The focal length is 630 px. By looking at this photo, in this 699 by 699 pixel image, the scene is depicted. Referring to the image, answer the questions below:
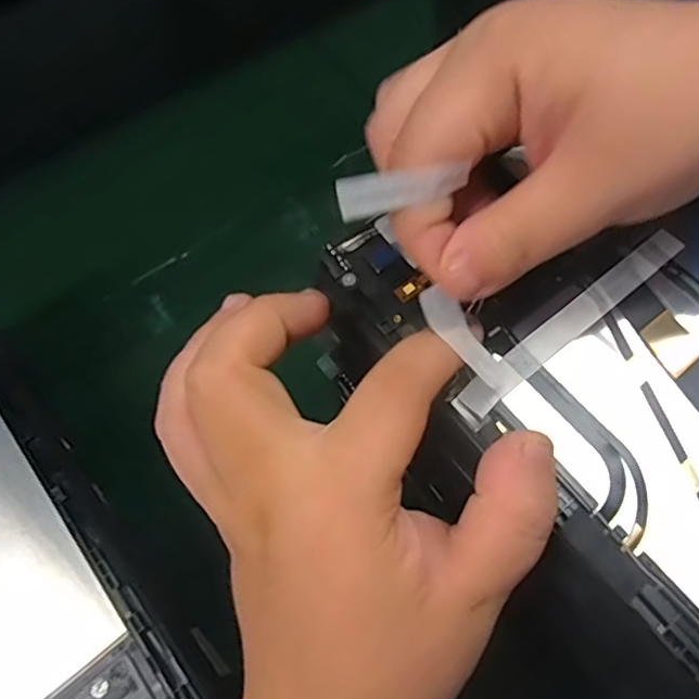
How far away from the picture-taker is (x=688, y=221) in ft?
0.691

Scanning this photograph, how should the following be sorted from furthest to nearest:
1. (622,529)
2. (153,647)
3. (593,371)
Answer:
(153,647)
(593,371)
(622,529)

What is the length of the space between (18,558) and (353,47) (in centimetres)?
71.1

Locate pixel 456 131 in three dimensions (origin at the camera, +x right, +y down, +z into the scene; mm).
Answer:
(27, -54, 150)

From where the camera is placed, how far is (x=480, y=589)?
0.154m

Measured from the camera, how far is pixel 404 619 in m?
0.153

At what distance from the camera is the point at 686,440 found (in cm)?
16.9

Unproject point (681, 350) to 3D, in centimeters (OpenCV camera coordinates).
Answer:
(10.1, 0.0, 17.9)

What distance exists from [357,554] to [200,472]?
0.051 meters

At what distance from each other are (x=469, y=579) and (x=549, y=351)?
0.072m

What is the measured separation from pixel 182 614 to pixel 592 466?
15.8 centimetres

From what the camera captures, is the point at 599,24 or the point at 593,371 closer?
the point at 599,24

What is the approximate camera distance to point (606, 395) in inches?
7.00

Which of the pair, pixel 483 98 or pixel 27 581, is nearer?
pixel 483 98

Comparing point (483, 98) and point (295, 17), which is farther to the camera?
point (295, 17)

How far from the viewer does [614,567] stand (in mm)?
156

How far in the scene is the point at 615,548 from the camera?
158 mm

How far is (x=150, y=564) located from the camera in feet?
0.813

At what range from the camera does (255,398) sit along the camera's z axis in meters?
0.164

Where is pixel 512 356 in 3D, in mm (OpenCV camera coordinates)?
(50, 2, 187)

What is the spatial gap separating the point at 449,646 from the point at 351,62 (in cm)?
76.7

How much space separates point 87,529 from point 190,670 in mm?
65

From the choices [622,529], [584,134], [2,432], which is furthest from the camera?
[2,432]
